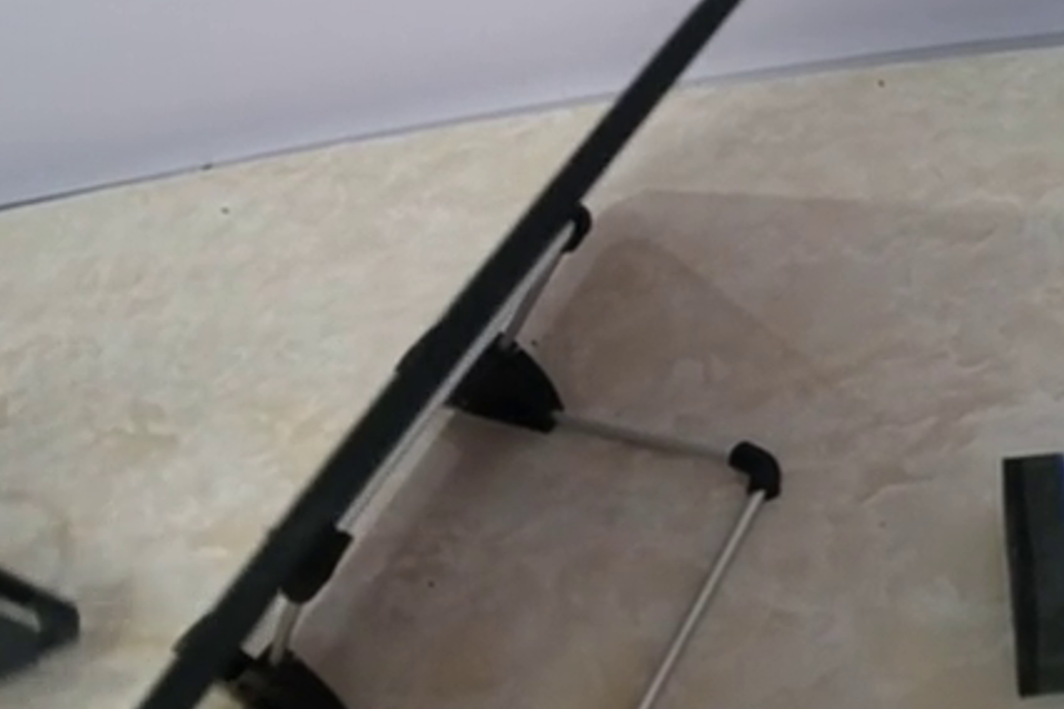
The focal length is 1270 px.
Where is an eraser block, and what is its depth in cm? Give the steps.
Position in the image: (1040, 490)
Edges: (1037, 455), (1056, 691)
Apparent size = √((1056 − 1037)² + (691 − 455)²) = 237 px
True size ≈ 7.1 cm
Distance = focal length × true size ÷ apparent size = 1270 × 7.1 ÷ 237 = 38.0 cm
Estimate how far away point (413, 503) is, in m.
0.49
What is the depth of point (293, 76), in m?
0.70
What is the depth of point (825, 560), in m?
0.42
